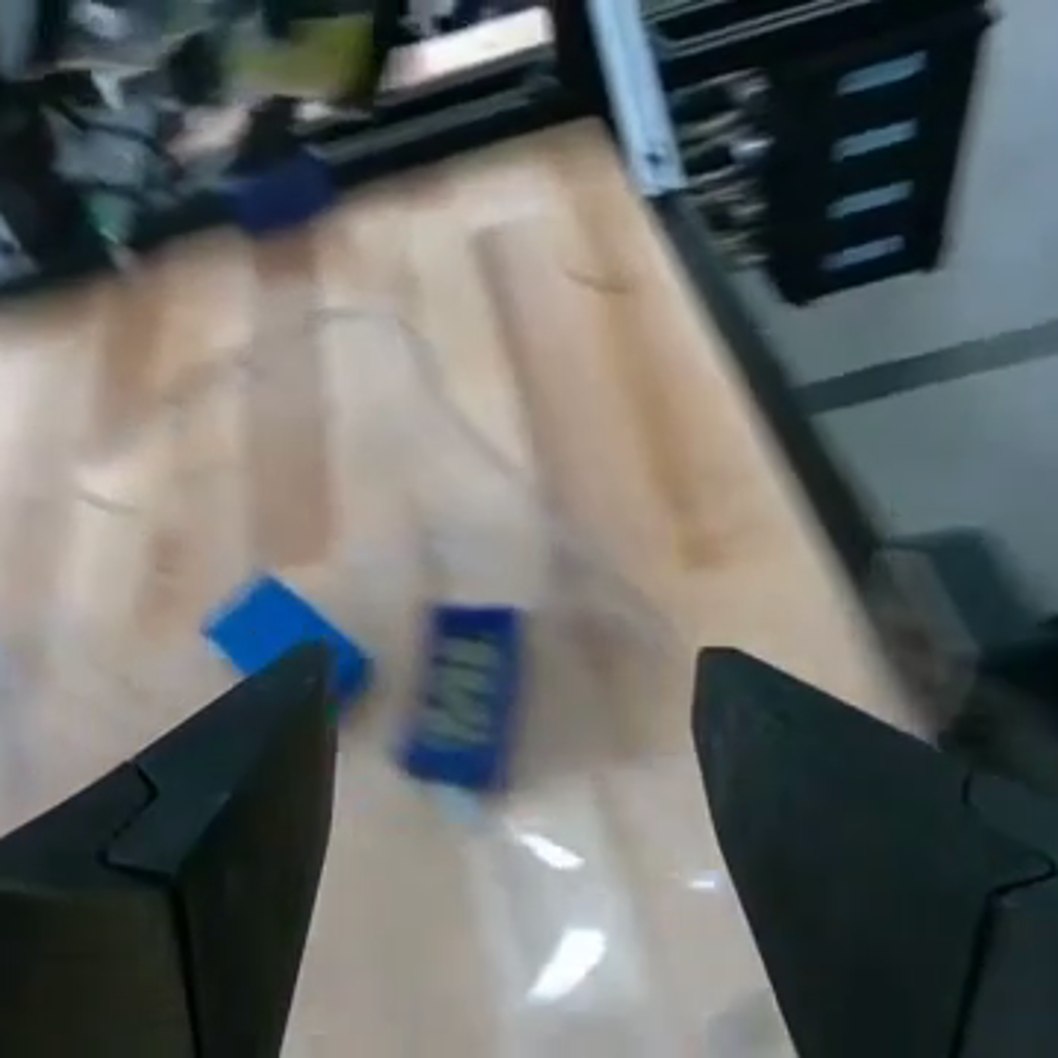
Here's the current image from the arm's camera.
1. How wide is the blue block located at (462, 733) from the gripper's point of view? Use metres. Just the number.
0.032
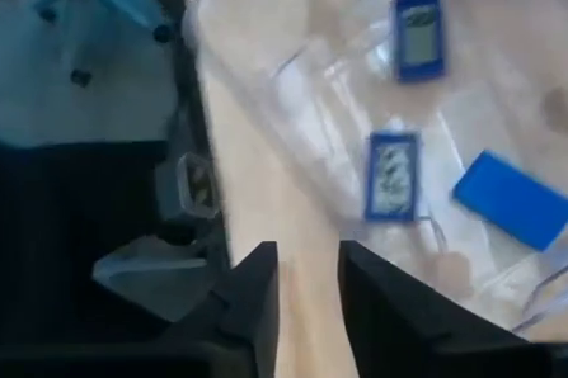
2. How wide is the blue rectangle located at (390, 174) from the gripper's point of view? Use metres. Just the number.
0.032
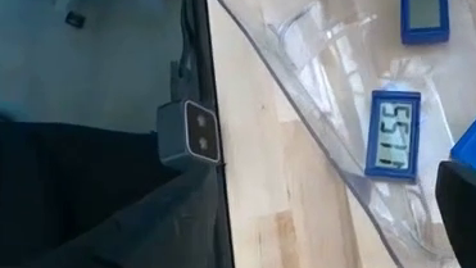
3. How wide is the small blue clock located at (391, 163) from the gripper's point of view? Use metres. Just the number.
0.034
